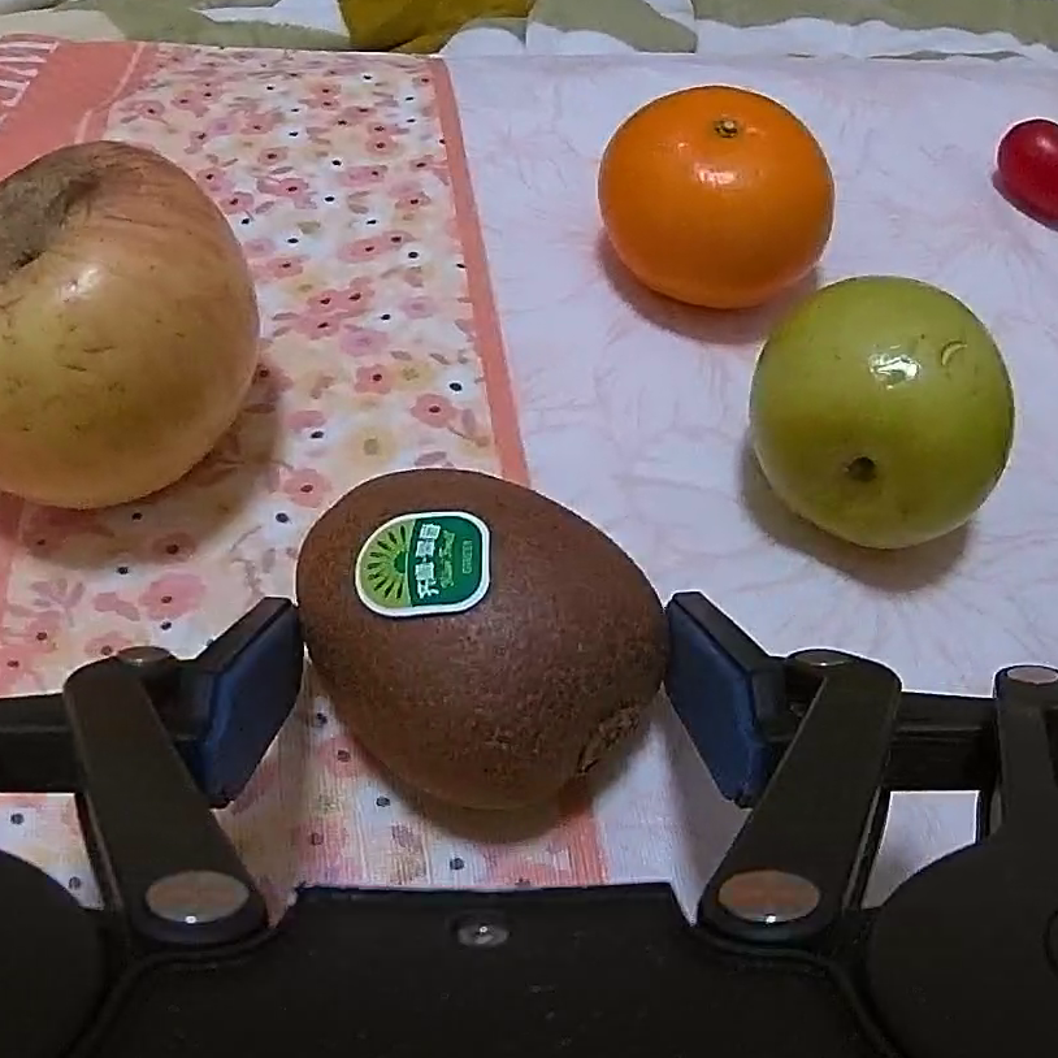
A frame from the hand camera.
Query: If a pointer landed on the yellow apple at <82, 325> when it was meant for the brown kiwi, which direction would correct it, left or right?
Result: right
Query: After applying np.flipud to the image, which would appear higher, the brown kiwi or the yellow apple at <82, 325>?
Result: the brown kiwi
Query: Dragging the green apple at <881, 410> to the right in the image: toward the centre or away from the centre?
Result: away from the centre
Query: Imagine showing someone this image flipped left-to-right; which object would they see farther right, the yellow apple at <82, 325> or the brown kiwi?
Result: the yellow apple
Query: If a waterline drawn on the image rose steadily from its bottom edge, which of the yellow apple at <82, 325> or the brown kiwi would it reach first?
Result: the brown kiwi
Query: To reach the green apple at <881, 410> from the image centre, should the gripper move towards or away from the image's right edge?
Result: towards
